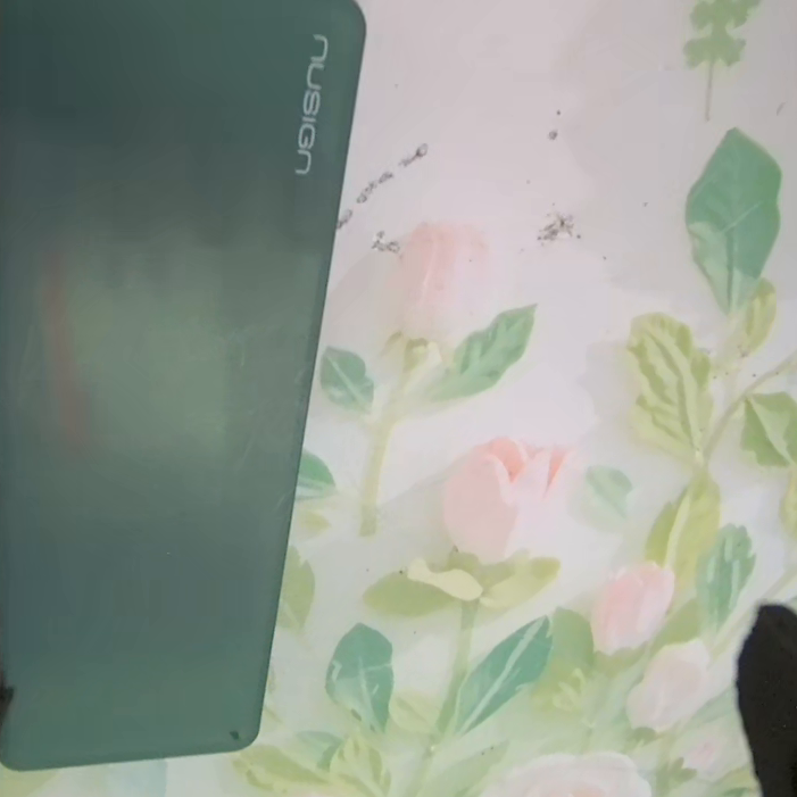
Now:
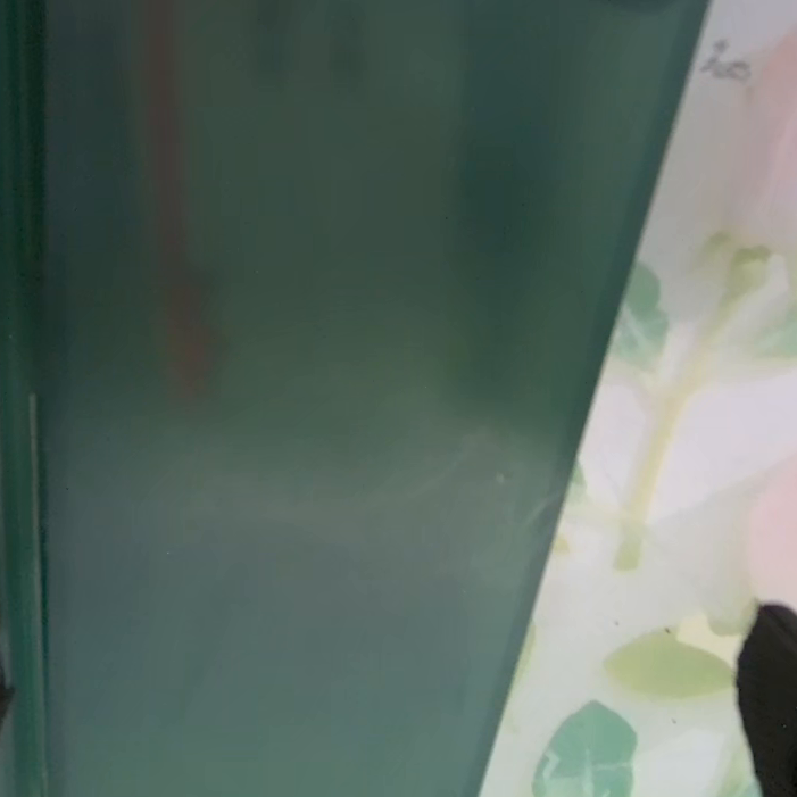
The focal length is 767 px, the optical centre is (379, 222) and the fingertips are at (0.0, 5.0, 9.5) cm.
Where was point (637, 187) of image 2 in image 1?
[311, 336]
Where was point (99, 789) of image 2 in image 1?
[31, 702]
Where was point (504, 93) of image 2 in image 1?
[236, 292]
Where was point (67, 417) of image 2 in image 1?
[7, 473]
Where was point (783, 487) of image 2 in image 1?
[460, 476]
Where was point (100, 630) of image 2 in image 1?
[28, 595]
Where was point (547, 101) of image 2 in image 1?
[260, 294]
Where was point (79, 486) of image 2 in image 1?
[14, 512]
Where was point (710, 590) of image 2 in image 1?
[424, 544]
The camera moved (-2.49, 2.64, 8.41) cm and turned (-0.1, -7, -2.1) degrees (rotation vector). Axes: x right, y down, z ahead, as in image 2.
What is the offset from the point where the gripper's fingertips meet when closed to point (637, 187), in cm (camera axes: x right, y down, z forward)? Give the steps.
Same point in image 1: (311, 336)
Lens distortion: small
Corrected for the turn = (311, 336) rotated by (0.1, 7, 2.1) degrees = (401, 333)
Shift in x = 401 - 637 = -236 px
Pixels from centre = 401 - 379 = 22 px
Depth = (focal length * move right - pixels from centre * move ahead) / shift = (767 * (-2.49) - 22 * 8.41) / (-236) = (-1909.83 - 185.02) / (-236) = -2094.85 / (-236) = 8.9 cm
Right of the camera = (x - centre x) * depth / focal length = (637 - 379) * 8.9 / 767 = 3.0 cm
Down from the camera = (y - centre y) * depth / focal length = (187 - 222) * 8.9 / 767 = -0.4 cm
From the fingertips = (right, down, depth) - fingertips = (3.0, -0.4, 8.9) - (0.0, 5.0, 9.5) = (3.0, -5.4, -0.6) cm
Would the fingertips close on that exact spot? no
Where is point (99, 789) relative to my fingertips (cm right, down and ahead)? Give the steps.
Same point in image 1: (31, 702)
Lens distortion: small, but non-square pixels can throw off triangulation
Depth: about 11.4 cm
Right of the camera: about -4.2 cm
Down from the camera: about 7.9 cm
From the fingertips = (right, down, depth) - fingertips = (-4.2, 7.9, 11.4) - (0.0, 5.0, 9.5) = (-4.2, 2.9, 1.9) cm
Would the fingertips close on that exact spot? no
